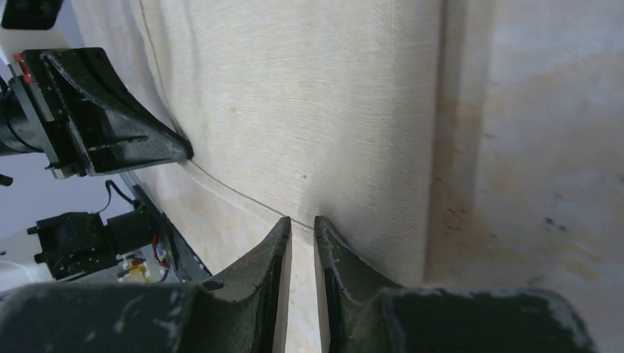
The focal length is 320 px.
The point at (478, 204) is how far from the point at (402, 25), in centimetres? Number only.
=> 5.5
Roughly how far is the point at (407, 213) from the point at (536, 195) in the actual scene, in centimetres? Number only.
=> 3.9
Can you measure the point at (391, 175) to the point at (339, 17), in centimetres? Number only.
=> 5.7
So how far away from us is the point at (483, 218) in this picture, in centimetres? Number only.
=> 9.0
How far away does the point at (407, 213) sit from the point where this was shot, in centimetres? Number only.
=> 10.9
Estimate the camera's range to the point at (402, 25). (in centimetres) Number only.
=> 9.0
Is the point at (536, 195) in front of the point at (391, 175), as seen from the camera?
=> yes
